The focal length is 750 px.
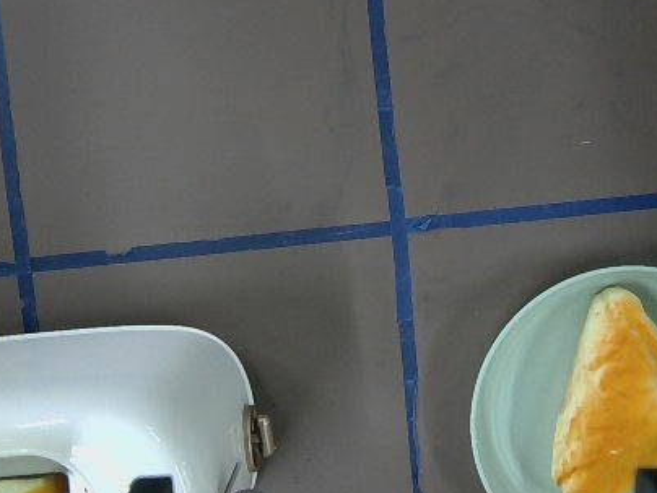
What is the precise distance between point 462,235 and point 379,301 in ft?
0.23

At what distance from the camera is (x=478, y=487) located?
0.51 m

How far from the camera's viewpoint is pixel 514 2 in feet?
1.55

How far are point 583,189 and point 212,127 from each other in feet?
0.80

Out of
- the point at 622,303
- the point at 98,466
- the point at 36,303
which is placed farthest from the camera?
the point at 36,303

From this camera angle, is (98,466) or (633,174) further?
(633,174)

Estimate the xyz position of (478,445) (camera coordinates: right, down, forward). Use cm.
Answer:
(9.7, 12.8, 48.8)

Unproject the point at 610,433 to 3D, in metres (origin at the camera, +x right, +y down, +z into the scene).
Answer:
(0.170, 0.113, 0.454)

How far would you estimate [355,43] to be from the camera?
1.563 feet

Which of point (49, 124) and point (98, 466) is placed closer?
point (98, 466)

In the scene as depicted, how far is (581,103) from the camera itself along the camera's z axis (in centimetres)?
47.9

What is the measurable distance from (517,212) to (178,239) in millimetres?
223

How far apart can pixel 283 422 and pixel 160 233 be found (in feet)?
0.49

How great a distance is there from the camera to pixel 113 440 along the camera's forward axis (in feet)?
1.12

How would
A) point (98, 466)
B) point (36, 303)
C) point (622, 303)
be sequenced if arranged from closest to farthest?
point (98, 466) < point (622, 303) < point (36, 303)

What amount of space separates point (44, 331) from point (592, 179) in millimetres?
373

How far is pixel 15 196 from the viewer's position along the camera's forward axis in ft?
1.62

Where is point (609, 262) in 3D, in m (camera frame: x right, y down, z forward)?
(0.185, 0.011, 0.492)

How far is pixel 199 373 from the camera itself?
0.42m

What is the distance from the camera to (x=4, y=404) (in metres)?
0.36

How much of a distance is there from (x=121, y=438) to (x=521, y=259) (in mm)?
276

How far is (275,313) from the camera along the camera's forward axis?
500 mm

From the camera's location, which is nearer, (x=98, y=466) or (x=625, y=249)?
(x=98, y=466)
